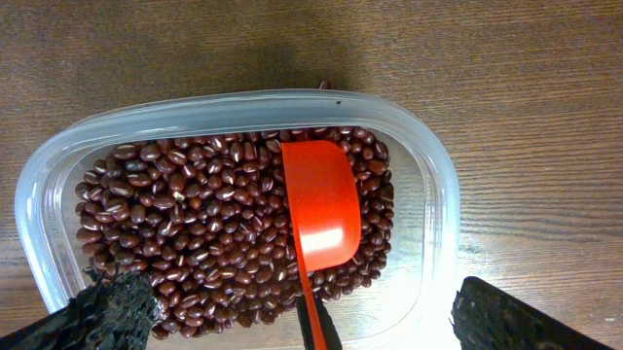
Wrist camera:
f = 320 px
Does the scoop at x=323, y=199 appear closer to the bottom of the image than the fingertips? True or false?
False
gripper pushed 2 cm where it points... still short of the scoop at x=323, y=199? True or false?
True
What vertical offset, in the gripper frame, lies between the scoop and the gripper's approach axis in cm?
up by 0.9
